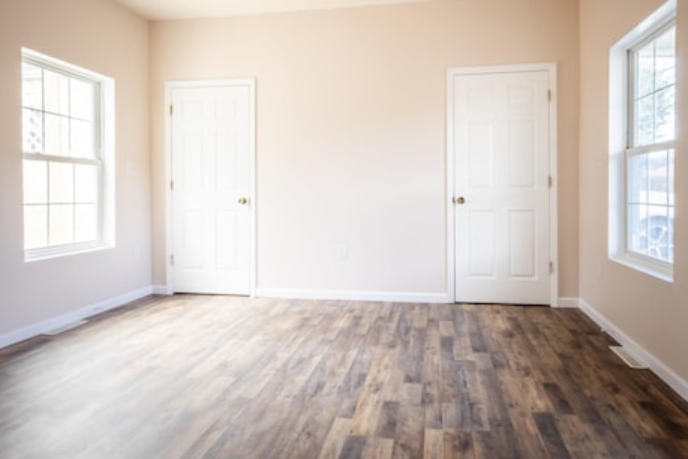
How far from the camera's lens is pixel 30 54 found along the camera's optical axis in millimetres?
3110

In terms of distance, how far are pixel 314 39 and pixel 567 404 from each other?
11.6 feet

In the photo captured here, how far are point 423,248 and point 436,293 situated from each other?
0.43 metres

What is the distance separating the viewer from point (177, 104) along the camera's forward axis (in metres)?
4.25

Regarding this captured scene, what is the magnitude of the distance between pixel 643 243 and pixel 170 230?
13.6 feet

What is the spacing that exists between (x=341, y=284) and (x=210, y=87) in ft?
7.71

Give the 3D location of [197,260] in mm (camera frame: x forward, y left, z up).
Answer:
(4357, 1473, -294)

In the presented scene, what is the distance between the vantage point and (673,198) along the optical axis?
7.17 ft

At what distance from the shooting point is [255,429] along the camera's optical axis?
195 cm

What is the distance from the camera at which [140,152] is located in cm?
420

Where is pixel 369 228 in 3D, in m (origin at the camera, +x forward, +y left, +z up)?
(3.97, -0.25, 0.02)

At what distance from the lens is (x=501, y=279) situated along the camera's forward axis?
12.4 feet

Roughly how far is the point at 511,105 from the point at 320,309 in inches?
98.5

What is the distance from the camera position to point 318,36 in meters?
3.90

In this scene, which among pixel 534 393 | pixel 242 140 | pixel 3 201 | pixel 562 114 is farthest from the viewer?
pixel 242 140

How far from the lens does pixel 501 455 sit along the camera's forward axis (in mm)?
1702

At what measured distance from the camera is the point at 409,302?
12.9ft

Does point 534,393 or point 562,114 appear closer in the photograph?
point 534,393

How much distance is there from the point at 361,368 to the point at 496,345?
0.97 m

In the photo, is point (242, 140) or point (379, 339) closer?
point (379, 339)

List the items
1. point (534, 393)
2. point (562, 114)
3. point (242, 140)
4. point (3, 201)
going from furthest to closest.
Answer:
point (242, 140) → point (562, 114) → point (3, 201) → point (534, 393)

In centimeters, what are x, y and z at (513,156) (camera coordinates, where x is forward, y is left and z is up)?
(364, -154, 66)

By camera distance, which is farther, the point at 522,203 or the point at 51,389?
the point at 522,203
